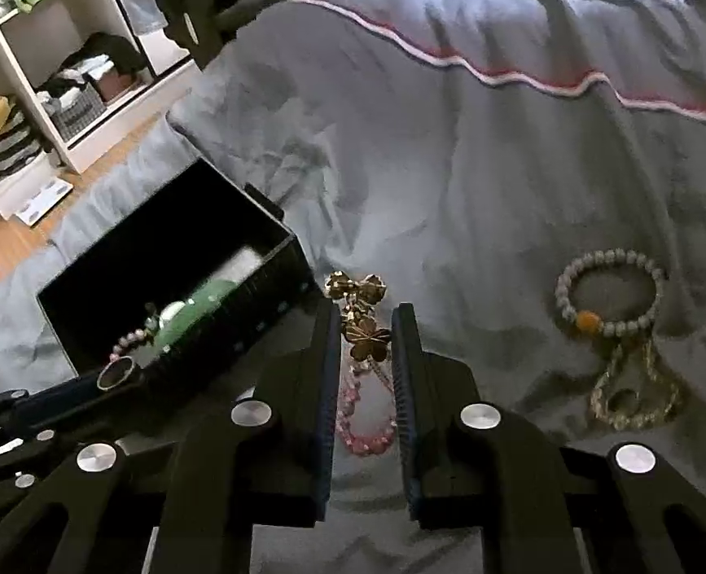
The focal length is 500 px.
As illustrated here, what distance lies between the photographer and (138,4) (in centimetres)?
125.0

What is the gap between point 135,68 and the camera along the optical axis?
2.06 metres

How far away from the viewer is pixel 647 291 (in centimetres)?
26.8

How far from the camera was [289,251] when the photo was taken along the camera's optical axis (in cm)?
32.6

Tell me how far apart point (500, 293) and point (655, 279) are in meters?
0.10

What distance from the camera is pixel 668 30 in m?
0.39

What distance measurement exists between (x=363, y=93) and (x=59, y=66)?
2411 millimetres

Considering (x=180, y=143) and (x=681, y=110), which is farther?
(x=180, y=143)

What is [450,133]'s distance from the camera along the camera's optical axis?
0.40 metres

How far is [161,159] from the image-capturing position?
418mm

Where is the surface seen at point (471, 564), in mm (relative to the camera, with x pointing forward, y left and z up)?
(205, -53, -132)

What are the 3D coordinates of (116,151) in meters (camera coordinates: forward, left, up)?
(1.959, 1.033, 0.550)

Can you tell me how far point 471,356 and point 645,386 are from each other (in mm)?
106

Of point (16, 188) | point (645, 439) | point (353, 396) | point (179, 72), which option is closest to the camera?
point (645, 439)

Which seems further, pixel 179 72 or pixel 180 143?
pixel 179 72

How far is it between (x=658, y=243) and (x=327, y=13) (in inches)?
15.02

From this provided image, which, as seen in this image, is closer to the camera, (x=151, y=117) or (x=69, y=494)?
(x=69, y=494)

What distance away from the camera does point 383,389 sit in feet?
1.00

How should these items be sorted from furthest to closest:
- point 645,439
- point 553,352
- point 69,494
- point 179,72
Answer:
point 179,72
point 553,352
point 645,439
point 69,494

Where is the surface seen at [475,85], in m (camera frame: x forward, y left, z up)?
(0.426, -0.113, 0.183)

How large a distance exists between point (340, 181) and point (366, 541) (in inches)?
10.28

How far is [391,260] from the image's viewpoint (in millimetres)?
352

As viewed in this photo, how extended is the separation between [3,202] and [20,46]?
77.9cm
